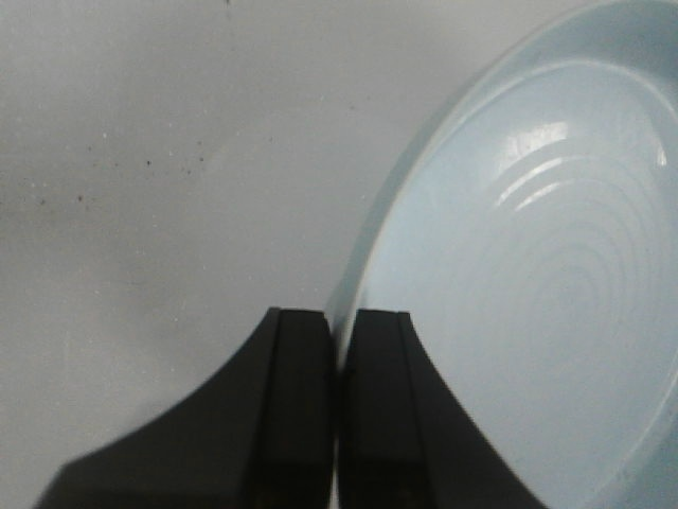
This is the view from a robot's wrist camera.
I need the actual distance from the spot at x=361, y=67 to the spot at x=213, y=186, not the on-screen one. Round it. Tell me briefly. Best guess: 3 in.
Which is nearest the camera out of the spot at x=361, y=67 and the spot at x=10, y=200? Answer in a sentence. The spot at x=10, y=200 is the nearer one.
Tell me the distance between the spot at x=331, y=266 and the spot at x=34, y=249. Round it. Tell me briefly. Somewhere around 4 in.
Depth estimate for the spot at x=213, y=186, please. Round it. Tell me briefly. 7 in.
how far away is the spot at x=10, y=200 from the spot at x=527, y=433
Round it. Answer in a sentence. The distance is about 7 in.
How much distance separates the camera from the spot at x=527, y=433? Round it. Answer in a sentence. It's about 6 in away.
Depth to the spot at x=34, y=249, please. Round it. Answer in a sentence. Its depth is about 6 in.
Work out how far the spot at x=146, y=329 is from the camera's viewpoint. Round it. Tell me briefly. Roughly 7 in from the viewpoint.
